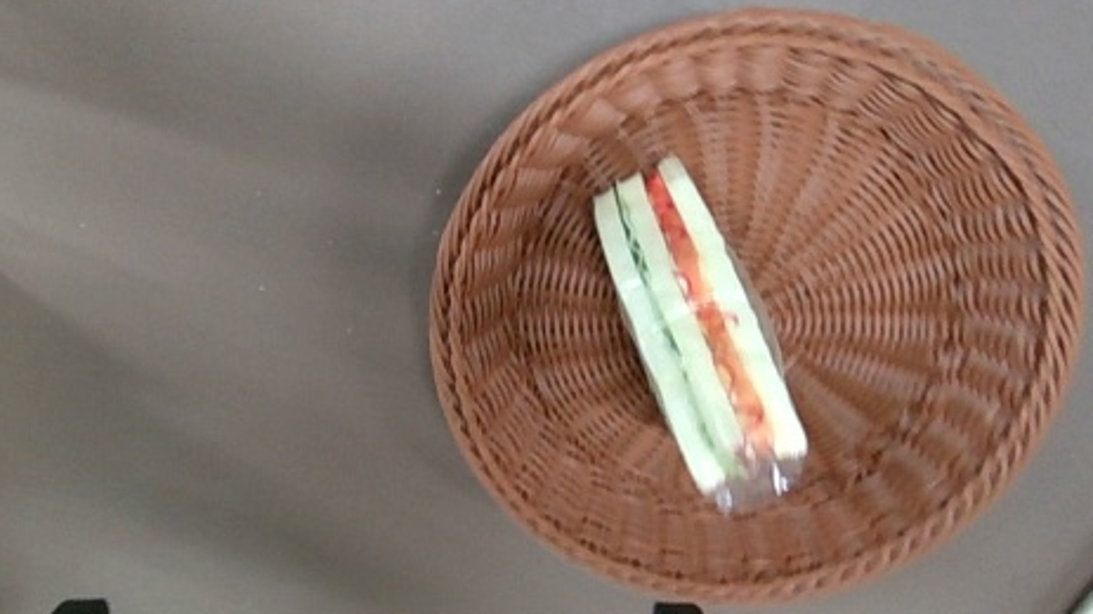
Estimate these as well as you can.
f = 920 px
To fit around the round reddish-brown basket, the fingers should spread 29 centimeters.
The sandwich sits 39 centimeters from the camera.
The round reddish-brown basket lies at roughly 42 centimeters from the camera.
